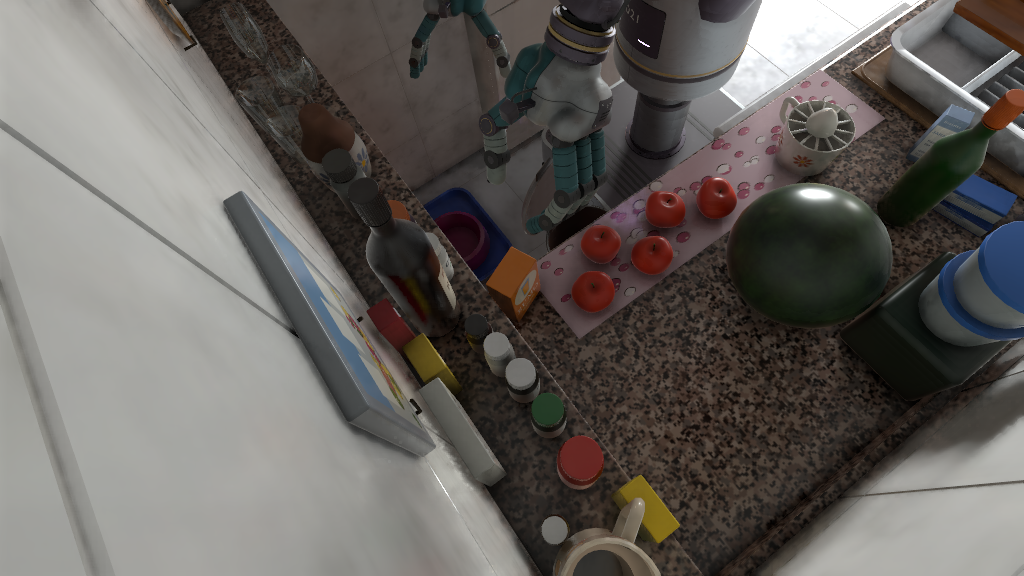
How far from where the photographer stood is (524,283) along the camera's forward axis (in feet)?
2.99

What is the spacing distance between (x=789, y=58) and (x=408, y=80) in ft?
5.37

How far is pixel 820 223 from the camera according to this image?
807 mm

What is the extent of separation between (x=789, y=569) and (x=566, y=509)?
0.29m

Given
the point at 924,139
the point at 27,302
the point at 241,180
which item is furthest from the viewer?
the point at 924,139

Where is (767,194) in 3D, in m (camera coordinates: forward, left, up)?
(0.893, -0.415, 0.152)

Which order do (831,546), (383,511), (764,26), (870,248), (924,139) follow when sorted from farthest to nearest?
(764,26) > (924,139) > (870,248) > (831,546) > (383,511)

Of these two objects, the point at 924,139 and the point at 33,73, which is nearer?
the point at 33,73

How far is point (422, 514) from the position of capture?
0.31 m

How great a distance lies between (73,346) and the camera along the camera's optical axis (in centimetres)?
11.1

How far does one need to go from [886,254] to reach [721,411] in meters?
0.34

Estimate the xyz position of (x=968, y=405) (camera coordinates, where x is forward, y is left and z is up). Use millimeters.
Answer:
(773, -642, -165)

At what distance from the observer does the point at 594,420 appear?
92.6 cm

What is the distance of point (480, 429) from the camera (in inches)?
32.15

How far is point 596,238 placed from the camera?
99.8 cm

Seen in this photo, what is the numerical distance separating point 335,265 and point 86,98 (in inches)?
24.26

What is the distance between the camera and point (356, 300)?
2.567 ft

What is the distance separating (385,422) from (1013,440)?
0.66 meters

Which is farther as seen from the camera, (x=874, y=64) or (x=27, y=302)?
(x=874, y=64)

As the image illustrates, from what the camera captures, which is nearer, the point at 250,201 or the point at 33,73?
the point at 33,73

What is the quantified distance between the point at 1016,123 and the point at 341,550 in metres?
1.42

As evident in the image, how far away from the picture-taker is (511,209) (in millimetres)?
2145

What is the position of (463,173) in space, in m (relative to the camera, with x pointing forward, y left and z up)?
(2.229, 0.197, 0.465)
